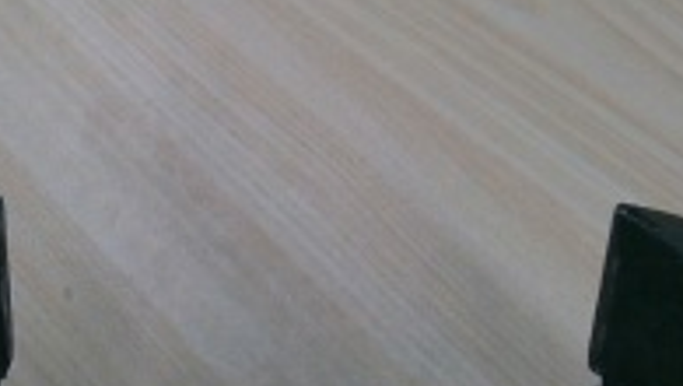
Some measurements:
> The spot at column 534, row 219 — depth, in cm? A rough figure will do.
17 centimeters.
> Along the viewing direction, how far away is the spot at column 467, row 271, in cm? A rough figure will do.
16 centimeters.
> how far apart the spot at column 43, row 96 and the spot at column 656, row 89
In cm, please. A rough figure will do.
15 centimeters.
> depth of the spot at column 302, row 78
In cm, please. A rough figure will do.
18 centimeters.
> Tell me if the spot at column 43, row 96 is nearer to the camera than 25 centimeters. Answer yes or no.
Yes.
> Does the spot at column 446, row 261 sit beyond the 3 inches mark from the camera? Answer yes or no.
Yes.
